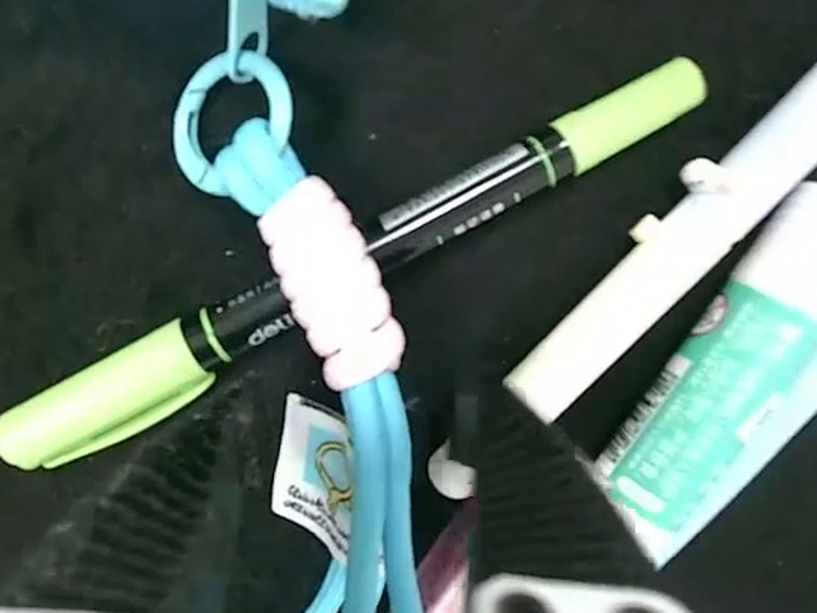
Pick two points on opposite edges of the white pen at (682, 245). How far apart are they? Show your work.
Real size ≈ 1.3 cm
Edges: (655, 218), (707, 271)
Size in the image = sqrt((707 - 655)^2 + (271 - 218)^2) = 74 px
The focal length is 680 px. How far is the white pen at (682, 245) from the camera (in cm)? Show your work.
Distance = focal length * real size / size in the image = 680 * 1.3 / 74 = 11.9 cm
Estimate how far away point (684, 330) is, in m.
0.141
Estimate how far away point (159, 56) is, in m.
0.116
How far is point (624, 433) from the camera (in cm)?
14.1
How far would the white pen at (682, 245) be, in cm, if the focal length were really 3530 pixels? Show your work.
Distance = focal length * real size / size in the image = 3530 * 1.3 / 74 = 62.0 cm
